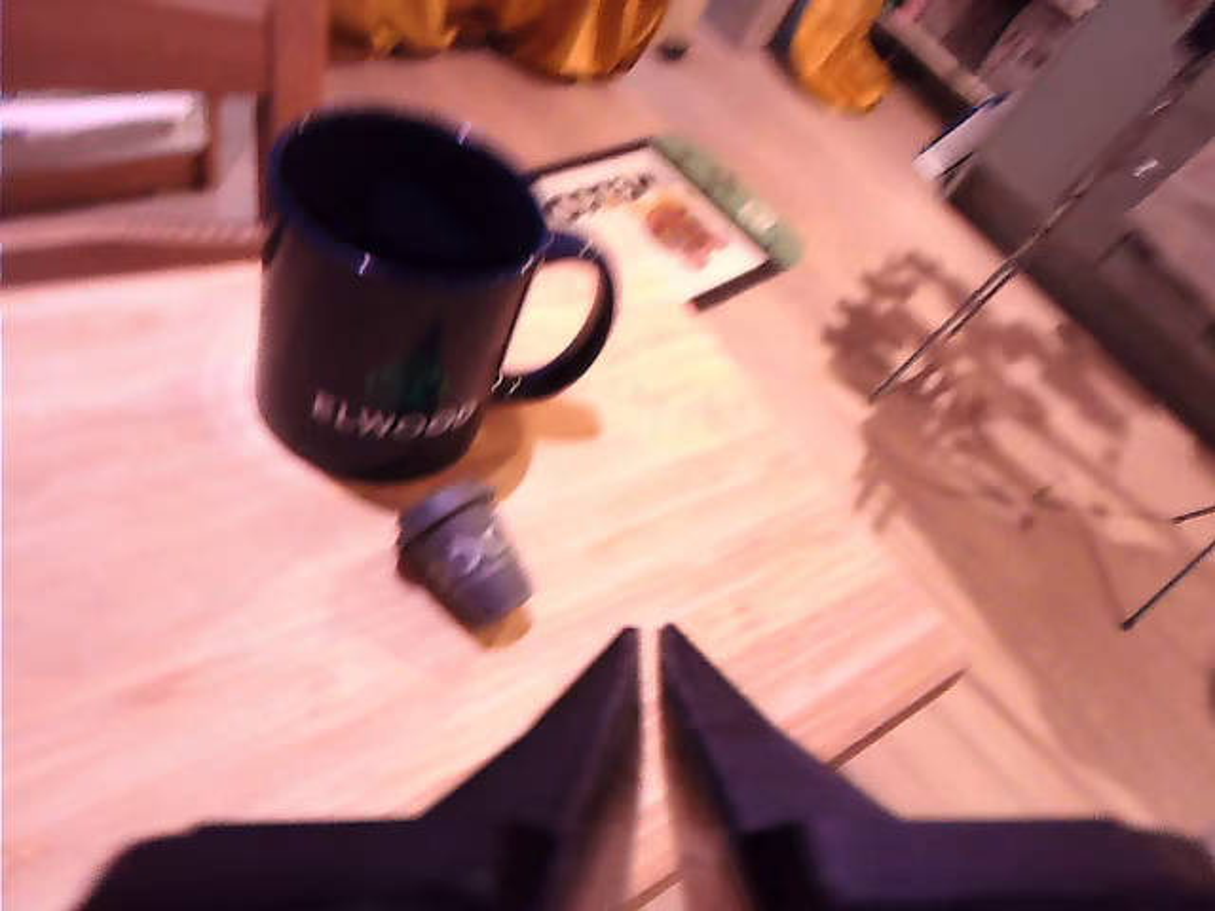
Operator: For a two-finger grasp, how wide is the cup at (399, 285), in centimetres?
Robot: I'd say 11.7 centimetres.
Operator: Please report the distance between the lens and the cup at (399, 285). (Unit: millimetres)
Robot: It's 229 millimetres away.
